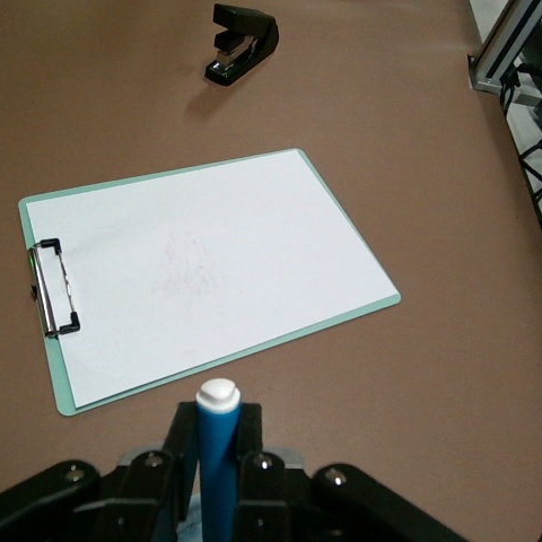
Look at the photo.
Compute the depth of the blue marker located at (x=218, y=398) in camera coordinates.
14.2 centimetres
